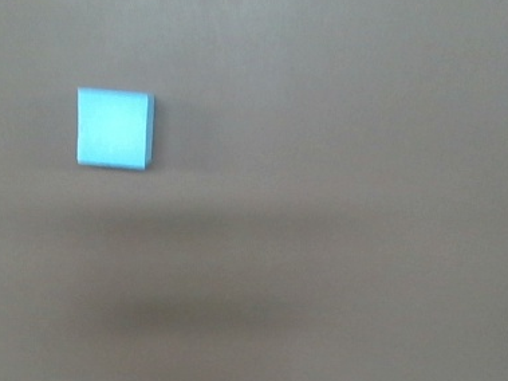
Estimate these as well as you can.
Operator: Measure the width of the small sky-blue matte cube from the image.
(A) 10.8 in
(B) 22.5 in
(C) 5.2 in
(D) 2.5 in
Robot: D
